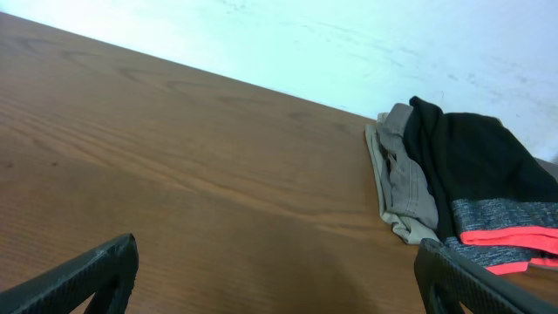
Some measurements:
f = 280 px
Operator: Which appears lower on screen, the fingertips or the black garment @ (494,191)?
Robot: In the image, the fingertips appear lower than the black garment @ (494,191).
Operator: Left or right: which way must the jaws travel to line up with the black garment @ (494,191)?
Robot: I'm going with right.
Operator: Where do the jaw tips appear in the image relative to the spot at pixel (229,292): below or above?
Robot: In the image, the jaw tips are above the spot at pixel (229,292).
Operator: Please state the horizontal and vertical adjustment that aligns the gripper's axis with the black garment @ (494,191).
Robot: Shift 259 millimetres right and 106 millimetres down.
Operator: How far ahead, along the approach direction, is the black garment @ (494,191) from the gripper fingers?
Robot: It's 217 millimetres.
